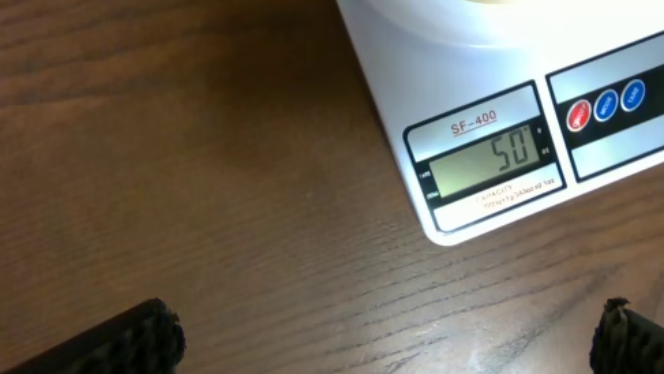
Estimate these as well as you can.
- So how long's the display? In centimetres, please.
- Roughly 5.1cm
- Set the gripper width for the display: how wide is it? In centimetres, please.
- Roughly 1.8cm
- Can you tell how far the display is from the camera? In centimetres, please.
- Roughly 21.2cm
